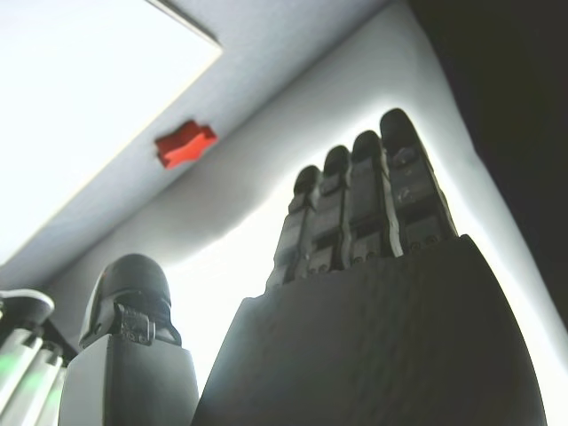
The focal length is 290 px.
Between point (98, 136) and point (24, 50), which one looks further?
point (98, 136)

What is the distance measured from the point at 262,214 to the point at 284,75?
0.536 feet

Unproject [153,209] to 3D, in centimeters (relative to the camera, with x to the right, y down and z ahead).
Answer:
(-20.8, -2.3, 40.7)

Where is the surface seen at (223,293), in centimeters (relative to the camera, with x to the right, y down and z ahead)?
(-11.5, 9.6, 41.8)

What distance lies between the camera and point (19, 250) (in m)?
0.28

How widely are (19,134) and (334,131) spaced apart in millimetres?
268

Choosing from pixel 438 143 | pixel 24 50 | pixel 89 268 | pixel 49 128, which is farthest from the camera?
pixel 89 268

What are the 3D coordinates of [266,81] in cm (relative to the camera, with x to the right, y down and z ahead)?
(-3.6, -14.3, 28.6)

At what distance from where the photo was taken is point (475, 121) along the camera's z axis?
31.6 cm

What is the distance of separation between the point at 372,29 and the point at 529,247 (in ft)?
1.01

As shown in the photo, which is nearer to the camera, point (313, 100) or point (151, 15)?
point (151, 15)

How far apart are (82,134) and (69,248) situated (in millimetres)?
267

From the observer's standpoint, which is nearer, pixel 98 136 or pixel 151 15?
pixel 151 15

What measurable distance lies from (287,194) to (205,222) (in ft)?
0.40

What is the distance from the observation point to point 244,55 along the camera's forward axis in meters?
0.22

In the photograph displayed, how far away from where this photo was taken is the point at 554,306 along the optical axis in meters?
0.36

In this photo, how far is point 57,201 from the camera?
23.8 centimetres

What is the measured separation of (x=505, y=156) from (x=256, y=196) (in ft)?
0.96

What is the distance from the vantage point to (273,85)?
308 mm

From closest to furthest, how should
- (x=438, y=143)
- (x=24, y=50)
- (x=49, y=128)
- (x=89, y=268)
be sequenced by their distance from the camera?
(x=24, y=50) → (x=49, y=128) → (x=438, y=143) → (x=89, y=268)

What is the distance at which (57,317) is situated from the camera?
482 millimetres

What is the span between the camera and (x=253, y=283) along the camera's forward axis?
0.41m

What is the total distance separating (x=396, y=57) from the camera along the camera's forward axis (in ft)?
1.02
